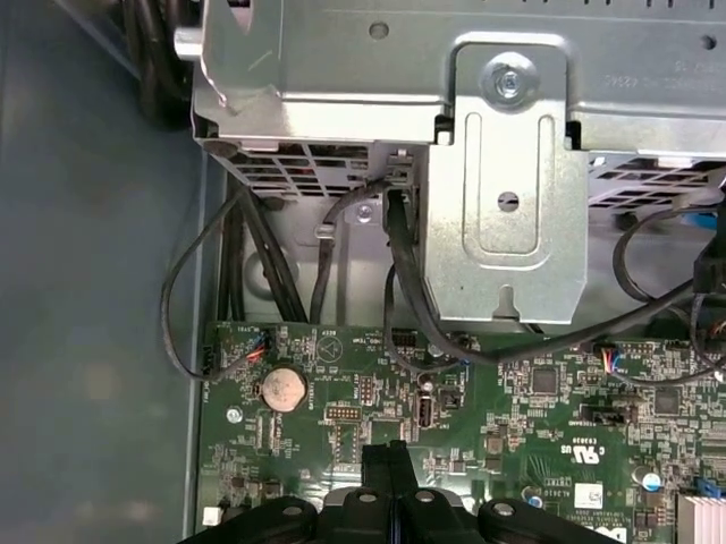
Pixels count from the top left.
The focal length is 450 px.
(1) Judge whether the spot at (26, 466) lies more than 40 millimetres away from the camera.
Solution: Yes.
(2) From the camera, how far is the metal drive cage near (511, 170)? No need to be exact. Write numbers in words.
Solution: One hundred thirty-four millimetres.
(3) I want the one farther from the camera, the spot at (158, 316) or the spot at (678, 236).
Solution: The spot at (678, 236).
